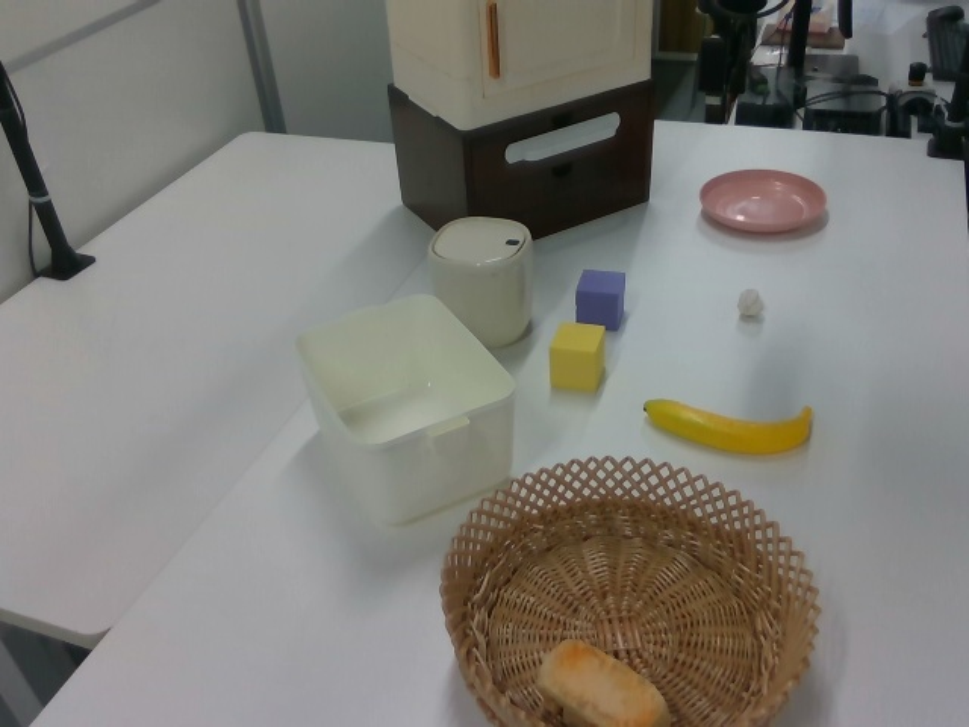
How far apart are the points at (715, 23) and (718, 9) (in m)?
0.015
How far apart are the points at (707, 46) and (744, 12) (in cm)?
5.2
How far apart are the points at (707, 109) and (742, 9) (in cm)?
10.9
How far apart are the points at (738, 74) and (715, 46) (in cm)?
13.3
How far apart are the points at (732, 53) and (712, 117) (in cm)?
7.0
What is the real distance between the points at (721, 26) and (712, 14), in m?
0.016
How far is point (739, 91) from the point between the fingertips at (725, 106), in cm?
4.3
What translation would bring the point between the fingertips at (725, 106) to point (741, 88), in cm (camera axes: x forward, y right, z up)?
2.3, 2.4, 2.8
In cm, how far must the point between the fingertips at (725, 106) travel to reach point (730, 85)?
4.4
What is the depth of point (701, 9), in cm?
99.9
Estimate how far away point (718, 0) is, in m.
0.977
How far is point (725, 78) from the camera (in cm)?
101.0
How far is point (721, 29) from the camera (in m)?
0.992
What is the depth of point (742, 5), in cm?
97.3
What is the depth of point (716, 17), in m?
0.987
